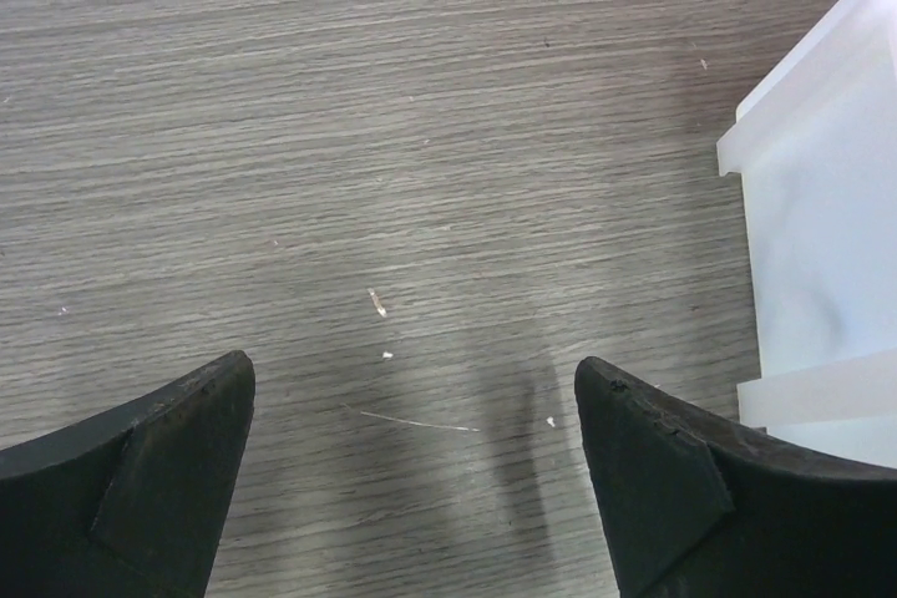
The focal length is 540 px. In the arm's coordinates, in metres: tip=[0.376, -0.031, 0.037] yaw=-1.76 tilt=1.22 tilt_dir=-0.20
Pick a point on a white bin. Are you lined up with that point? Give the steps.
White bin: pixel (836, 143)
Where the gripper would land if lowered vertically: (413, 382)
Error right in the picture ≈ 0.114 m
Error up in the picture ≈ 0.055 m
Picture right, in the arm's axes = (cos(yaw), sin(yaw)) = (cos(-1.76), sin(-1.76)) = (-0.188, -0.982)
Picture up, in the arm's axes = (-sin(yaw), cos(yaw)) = (0.982, -0.188)
Move = error right * picture right + error up * picture up = 0.114 * (-0.188, -0.982) + 0.055 * (0.982, -0.188) = (0.033, -0.122) m
New position = tip + move = (0.376, -0.031) + (0.033, -0.122) = (0.409, -0.153) m
Distance to move = sqrt(0.033^2 + (-0.122)^2) = 0.126 m
Lined up (within 0.02 m)? 0.126 >= 0.02, so no
